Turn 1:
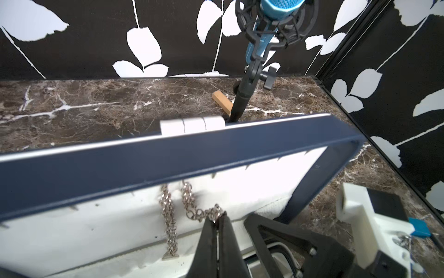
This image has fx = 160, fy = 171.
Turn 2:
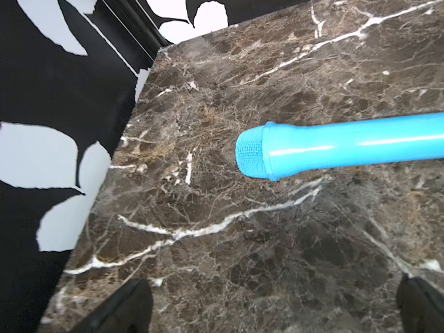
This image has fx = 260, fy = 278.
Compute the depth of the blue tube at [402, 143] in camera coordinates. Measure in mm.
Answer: 169
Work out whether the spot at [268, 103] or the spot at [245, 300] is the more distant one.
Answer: spot at [268, 103]
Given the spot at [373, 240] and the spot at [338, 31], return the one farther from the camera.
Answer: spot at [338, 31]
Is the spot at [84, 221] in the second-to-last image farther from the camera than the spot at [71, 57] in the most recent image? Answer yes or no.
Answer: No.
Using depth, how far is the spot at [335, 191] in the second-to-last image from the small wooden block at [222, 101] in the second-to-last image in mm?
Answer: 321
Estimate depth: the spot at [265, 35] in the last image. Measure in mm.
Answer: 358
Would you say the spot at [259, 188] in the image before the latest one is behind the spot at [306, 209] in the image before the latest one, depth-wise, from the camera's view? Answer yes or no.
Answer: No.
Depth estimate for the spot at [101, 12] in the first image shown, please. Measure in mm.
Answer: 326
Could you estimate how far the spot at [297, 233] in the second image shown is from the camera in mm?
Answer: 209
